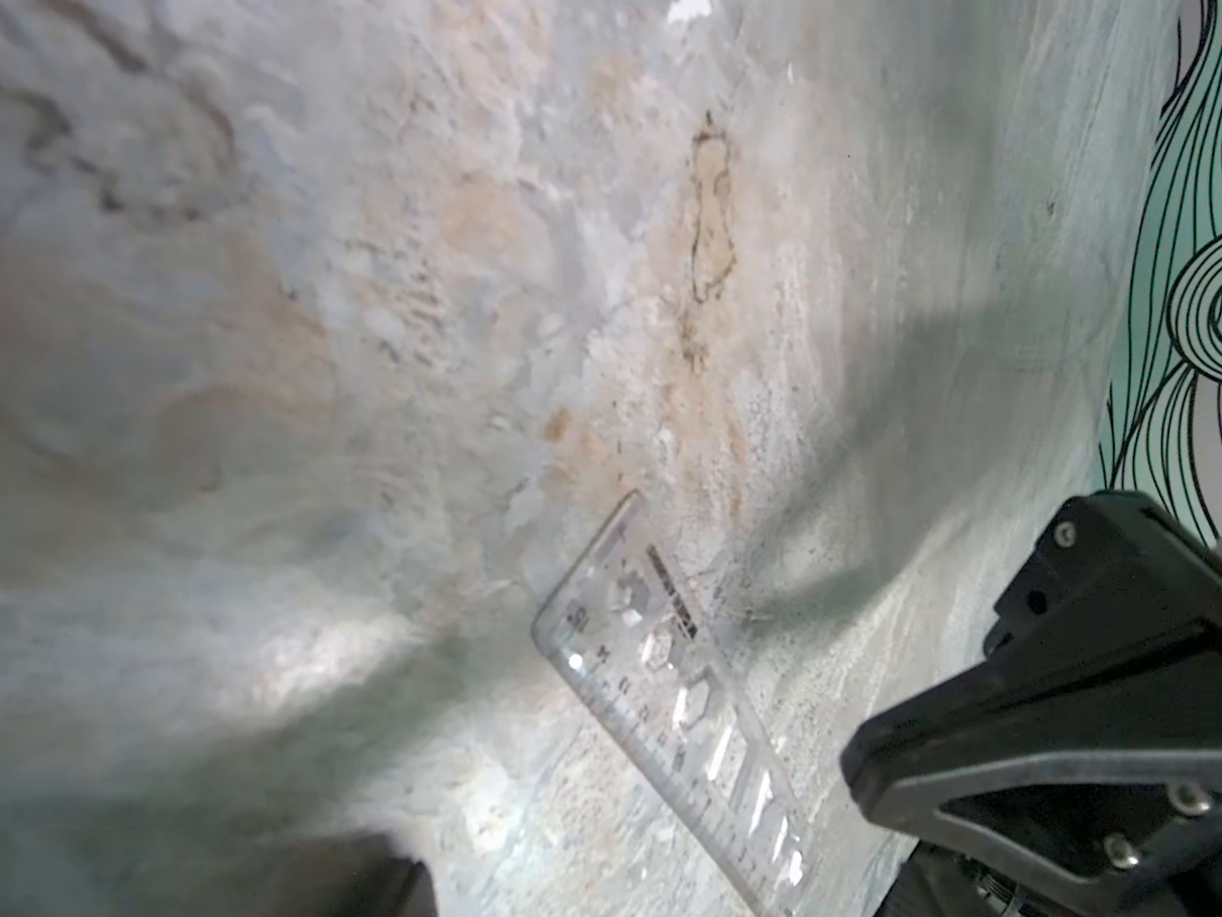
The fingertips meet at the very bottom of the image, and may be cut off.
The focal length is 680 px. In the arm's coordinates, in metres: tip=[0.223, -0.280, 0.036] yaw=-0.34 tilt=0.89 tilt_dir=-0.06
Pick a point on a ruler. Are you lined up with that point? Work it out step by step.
Ruler: pixel (624, 638)
Going straight down, the gripper lands at: (523, 800)
Gap right in the image: about 0.025 m
Gap up in the image: about 0.018 m
Image right, in the arm's axes = (cos(yaw), sin(yaw)) = (cos(-0.34), sin(-0.34)) = (0.943, -0.333)
Image up, in the arm's axes = (-sin(yaw), cos(yaw)) = (0.333, 0.943)
Move = gap right * image right + gap up * image up = 0.025 * (0.943, -0.333) + 0.018 * (0.333, 0.943) = (0.030, 0.009) m
Goal = tip + move = (0.223, -0.280) + (0.030, 0.009) = (0.253, -0.271) m
Distance to move = sqrt(0.030^2 + 0.009^2) = 0.031 m
Lined up (within 0.02 m)? 0.031 >= 0.02, so no
